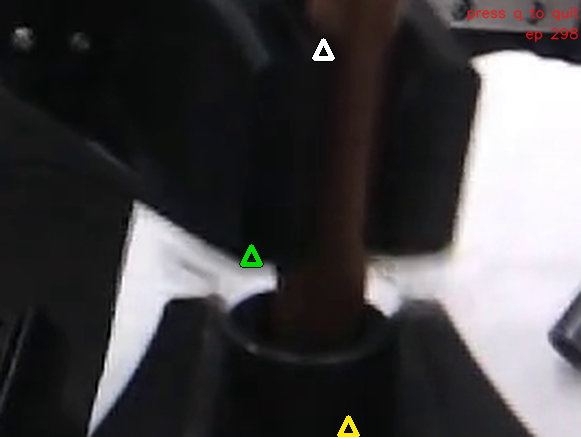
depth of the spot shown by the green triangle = 0.109 m
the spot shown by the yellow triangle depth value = 0.106 m
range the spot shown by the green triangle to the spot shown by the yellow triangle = 0.019 m
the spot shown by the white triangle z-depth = 0.099 m
